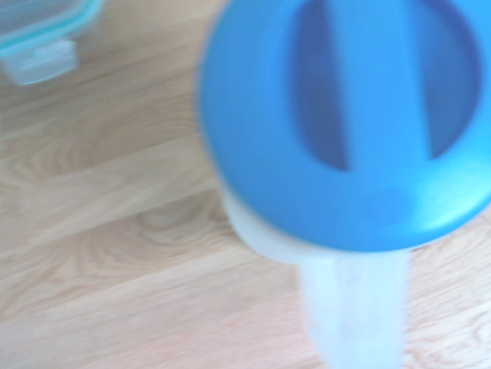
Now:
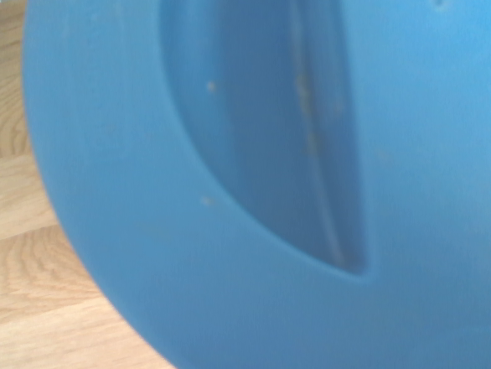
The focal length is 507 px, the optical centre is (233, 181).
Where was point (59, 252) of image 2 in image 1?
[120, 241]
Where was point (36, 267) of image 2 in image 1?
[103, 252]
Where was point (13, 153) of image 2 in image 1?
[83, 167]
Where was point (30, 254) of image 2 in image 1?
[98, 243]
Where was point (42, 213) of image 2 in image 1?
[108, 211]
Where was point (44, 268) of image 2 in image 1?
[109, 253]
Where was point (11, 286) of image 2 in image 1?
[84, 268]
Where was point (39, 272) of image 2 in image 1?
[105, 256]
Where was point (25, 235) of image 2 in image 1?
[94, 228]
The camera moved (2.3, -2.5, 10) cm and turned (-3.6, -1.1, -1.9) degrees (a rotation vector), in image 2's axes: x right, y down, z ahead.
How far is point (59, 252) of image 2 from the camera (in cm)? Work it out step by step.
In image 1: (120, 241)
Lens distortion: small
Corrected for the turn = (120, 241) rotated by (3.6, 1.1, 1.9) degrees = (129, 205)
Shift in x = 129 - 59 = 70 px
Pixels from centre = 129 - 233 = -104 px
Depth = (focal length × move right - pixels from centre × move ahead) / shift = (507 × 2.3 - (-104) × 10) / 70 = (1166.1 - (-1040)) / 70 = 2206.1 / 70 = 31.5 cm
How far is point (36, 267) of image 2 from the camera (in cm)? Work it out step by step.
In image 1: (103, 252)
Lens distortion: small
Corrected for the turn = (103, 252) rotated by (3.6, 1.1, 1.9) degrees = (112, 215)
Shift in x = 112 - 36 = 76 px
Pixels from centre = 112 - 233 = -121 px
Depth = (focal length × move right - pixels from centre × move ahead) / shift = (507 × 2.3 - (-121) × 10) / 76 = (1166.1 - (-1210)) / 76 = 2376.1 / 76 = 31.3 cm
